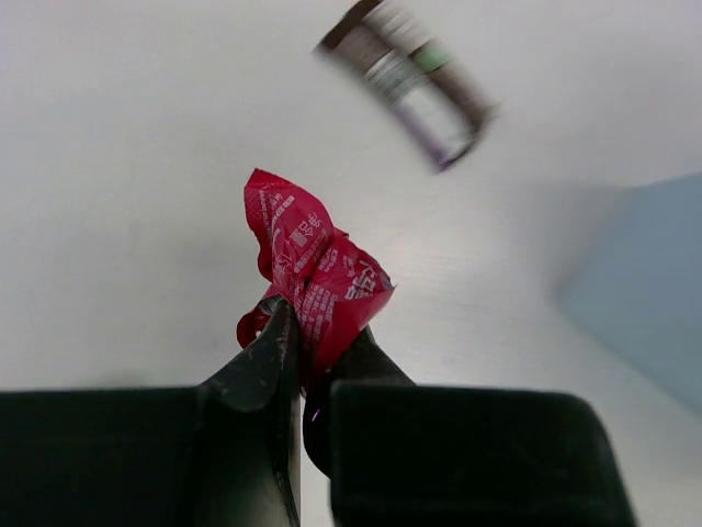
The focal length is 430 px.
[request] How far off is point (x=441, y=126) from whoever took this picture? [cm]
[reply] 29.3 centimetres
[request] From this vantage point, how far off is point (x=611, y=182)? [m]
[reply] 0.319 metres
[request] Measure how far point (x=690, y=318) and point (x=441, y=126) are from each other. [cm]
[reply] 24.0 centimetres
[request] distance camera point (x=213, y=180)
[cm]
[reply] 30.2 centimetres
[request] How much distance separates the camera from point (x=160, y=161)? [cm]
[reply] 30.0 centimetres
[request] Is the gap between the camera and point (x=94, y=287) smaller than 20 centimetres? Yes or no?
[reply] no
